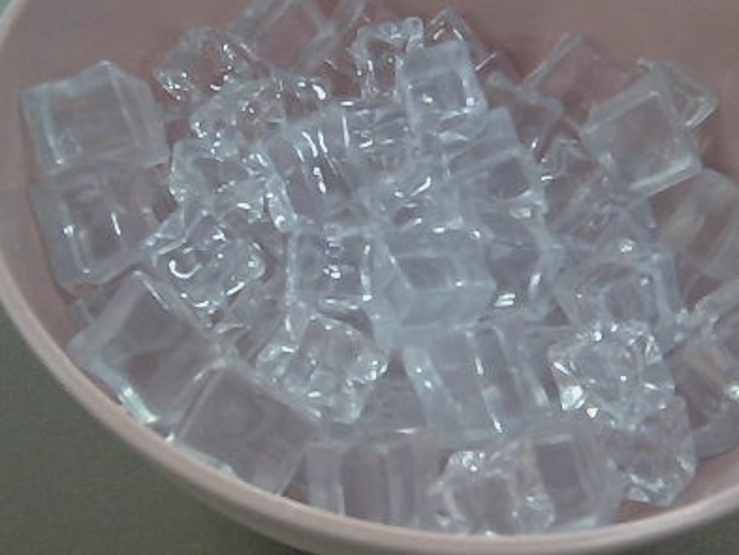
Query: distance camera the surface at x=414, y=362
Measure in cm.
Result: 19.2 cm.
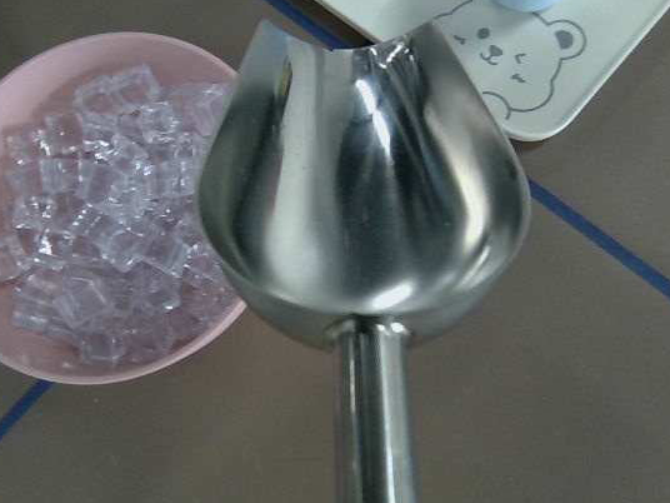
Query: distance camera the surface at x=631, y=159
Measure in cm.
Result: 38.9 cm.
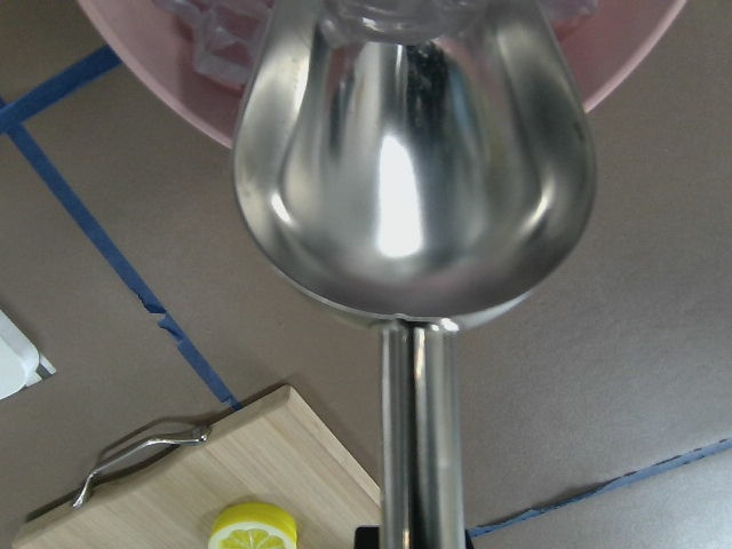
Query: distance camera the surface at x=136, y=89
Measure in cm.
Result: 25.5 cm.
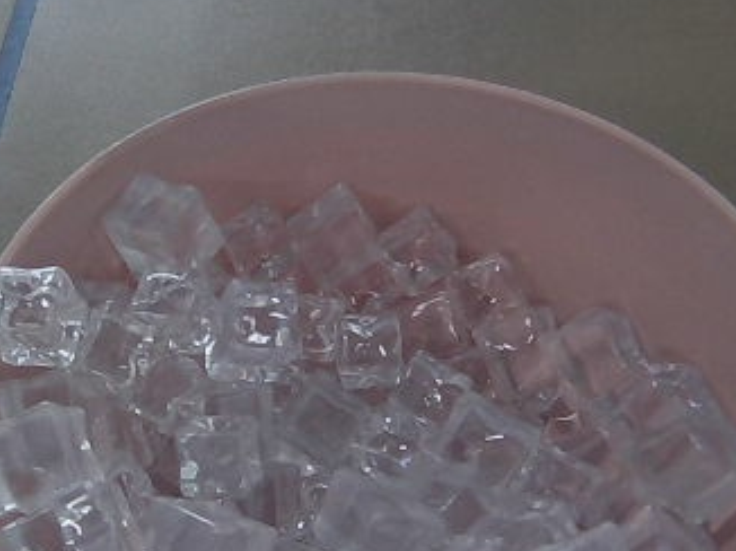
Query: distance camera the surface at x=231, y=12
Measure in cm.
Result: 48.7 cm.
